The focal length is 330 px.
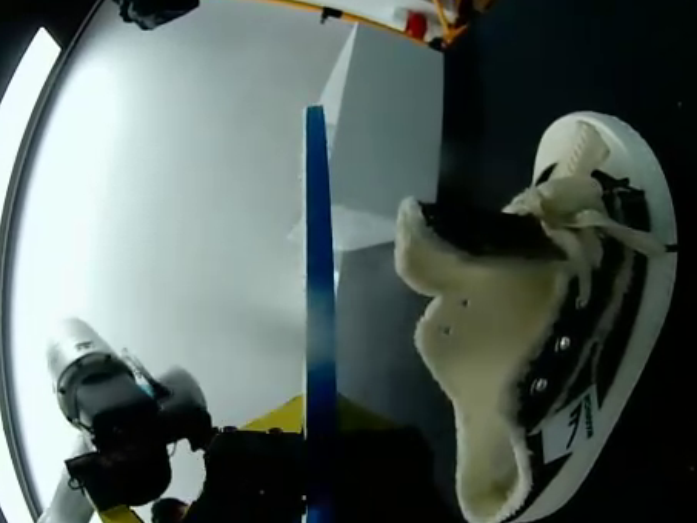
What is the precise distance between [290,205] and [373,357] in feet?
3.943

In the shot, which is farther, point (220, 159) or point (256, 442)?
point (220, 159)

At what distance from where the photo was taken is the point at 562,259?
10.4 centimetres

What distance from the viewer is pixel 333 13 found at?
3.566ft

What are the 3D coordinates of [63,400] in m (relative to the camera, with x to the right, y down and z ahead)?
(-0.270, 0.129, 0.198)

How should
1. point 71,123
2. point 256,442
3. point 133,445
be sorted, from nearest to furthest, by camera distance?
point 256,442, point 133,445, point 71,123

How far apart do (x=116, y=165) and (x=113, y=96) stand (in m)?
0.474

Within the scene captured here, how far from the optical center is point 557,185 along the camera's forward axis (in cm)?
11.5

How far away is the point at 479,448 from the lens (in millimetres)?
158

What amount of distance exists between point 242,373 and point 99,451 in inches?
56.11

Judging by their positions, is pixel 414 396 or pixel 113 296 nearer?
pixel 414 396

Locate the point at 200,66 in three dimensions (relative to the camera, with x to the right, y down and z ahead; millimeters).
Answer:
(-798, -1118, 1454)

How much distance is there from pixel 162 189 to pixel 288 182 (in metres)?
0.644

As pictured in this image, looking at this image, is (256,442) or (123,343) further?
(123,343)

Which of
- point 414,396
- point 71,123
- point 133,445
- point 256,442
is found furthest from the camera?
point 71,123

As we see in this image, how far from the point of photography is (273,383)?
4.965ft

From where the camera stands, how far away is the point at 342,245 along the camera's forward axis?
64.4cm

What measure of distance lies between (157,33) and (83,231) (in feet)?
4.295

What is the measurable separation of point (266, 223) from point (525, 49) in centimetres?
141.2

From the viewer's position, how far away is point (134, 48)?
1.358 meters

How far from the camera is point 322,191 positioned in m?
0.106

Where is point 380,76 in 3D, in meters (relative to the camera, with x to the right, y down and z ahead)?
(0.046, -0.244, 0.377)

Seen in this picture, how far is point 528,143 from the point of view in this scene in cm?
24.1
